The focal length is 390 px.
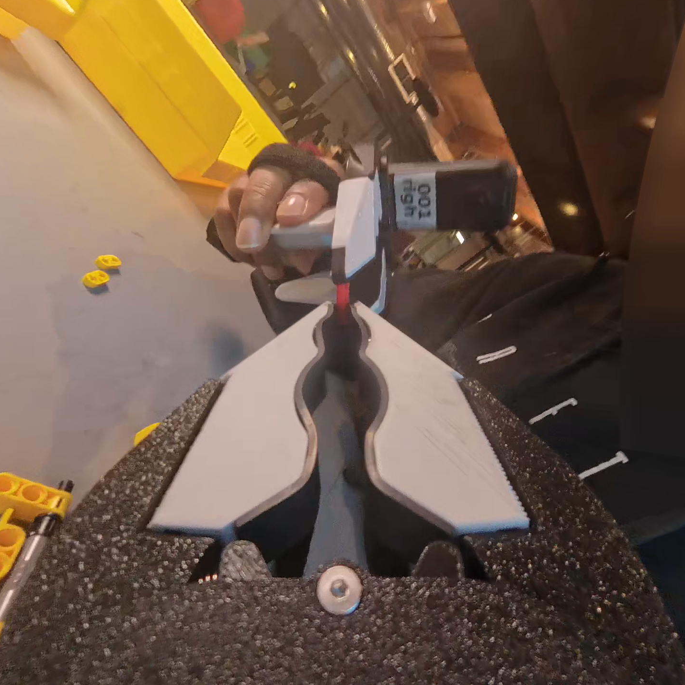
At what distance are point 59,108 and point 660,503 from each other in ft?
1.613

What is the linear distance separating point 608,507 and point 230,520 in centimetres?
24.9

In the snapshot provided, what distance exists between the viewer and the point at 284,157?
7.91 inches

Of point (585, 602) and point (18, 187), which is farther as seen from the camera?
point (18, 187)

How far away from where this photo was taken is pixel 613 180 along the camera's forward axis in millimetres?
3855

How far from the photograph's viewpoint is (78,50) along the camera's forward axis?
0.375 metres

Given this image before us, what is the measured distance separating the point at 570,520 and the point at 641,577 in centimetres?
1.1

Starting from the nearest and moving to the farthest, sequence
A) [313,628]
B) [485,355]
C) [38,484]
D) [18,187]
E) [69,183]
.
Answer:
[313,628] < [38,484] < [18,187] < [69,183] < [485,355]

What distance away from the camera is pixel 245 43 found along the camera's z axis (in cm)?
287.5

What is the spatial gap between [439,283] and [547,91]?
4296 millimetres

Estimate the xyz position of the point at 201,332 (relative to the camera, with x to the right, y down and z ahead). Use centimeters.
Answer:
(-9.8, -0.7, 27.4)

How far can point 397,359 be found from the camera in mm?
104

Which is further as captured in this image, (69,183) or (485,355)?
(485,355)

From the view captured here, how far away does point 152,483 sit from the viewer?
71mm

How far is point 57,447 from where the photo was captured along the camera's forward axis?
0.146m

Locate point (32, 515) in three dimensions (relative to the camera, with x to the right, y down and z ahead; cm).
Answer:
(-9.5, 5.3, 12.1)

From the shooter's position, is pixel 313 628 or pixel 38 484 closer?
pixel 313 628

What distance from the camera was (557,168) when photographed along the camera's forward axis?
4.083 meters

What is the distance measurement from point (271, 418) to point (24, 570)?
0.087 metres

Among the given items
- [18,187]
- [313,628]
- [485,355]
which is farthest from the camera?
[485,355]

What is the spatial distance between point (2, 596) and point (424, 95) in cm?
471.3

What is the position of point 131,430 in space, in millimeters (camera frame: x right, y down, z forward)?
(-95, 40, 177)

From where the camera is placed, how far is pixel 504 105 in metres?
3.851
